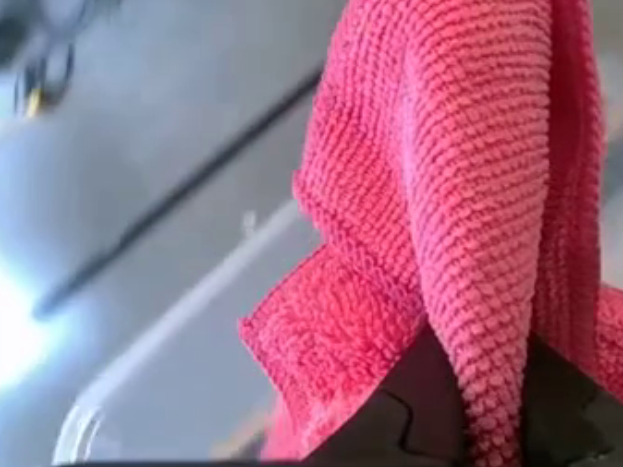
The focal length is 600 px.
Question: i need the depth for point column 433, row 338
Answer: It's roughly 0.09 metres from the lens.

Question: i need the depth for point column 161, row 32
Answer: It's roughly 2.50 metres from the lens.

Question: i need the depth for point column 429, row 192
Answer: It's roughly 0.09 metres from the lens.

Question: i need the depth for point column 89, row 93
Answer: It's roughly 2.56 metres from the lens.

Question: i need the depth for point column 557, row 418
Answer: It's roughly 0.06 metres from the lens.

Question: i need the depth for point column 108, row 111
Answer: It's roughly 2.44 metres from the lens.

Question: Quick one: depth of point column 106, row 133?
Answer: That's 2.37 metres.

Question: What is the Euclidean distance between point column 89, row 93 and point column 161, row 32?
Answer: Approximately 0.38 metres.

